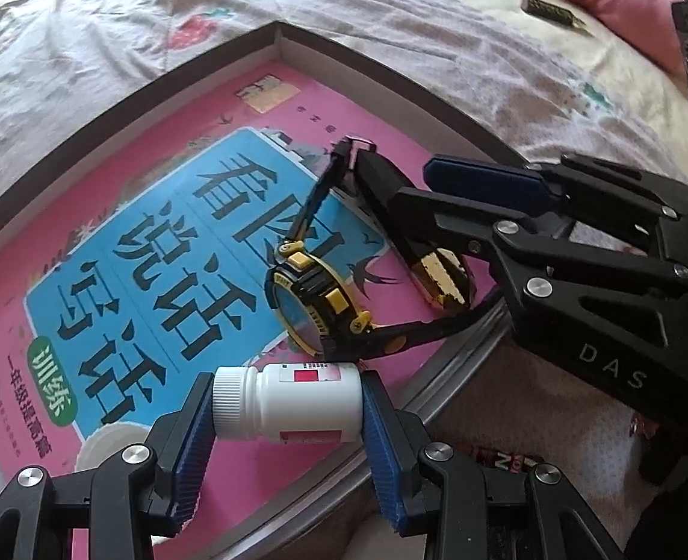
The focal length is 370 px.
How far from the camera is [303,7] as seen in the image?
0.287 m

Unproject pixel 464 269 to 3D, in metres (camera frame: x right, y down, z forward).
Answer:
(0.048, -0.004, 0.143)

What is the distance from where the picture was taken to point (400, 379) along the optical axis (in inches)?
5.65

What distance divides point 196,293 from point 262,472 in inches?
3.24

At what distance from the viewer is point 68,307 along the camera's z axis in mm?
150

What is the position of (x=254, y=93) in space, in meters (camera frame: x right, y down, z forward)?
(-0.055, -0.123, 0.217)

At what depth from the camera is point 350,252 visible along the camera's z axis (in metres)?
0.168

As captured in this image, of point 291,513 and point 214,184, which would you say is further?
point 214,184

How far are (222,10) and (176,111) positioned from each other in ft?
0.575

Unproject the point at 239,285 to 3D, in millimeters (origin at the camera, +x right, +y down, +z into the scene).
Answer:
(-46, 2, 159)

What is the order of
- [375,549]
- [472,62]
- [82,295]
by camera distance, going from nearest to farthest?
[375,549] → [82,295] → [472,62]

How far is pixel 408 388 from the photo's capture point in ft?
0.467

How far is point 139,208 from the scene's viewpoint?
176 mm

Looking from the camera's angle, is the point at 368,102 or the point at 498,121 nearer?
the point at 368,102

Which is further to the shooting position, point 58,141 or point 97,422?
point 58,141

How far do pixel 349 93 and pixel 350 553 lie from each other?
243mm

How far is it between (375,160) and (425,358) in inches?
3.54

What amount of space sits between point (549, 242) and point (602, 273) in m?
0.019

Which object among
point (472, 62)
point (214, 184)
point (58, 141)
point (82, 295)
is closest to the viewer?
point (82, 295)

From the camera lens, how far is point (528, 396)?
5.90 inches

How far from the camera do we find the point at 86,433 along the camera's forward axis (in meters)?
0.125

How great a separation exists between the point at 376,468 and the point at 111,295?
14.4 centimetres

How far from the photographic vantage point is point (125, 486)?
0.189 ft
